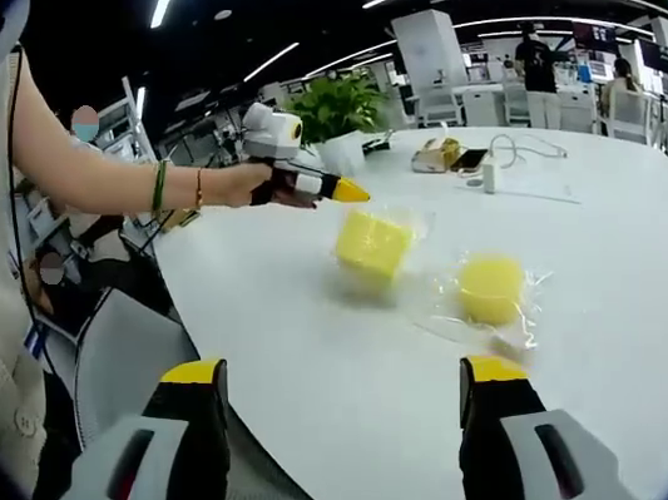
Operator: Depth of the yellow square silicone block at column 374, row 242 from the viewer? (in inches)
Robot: Its depth is about 13.6 inches.
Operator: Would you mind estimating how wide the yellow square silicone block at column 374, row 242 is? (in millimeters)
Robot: Best guess: 95 millimeters.
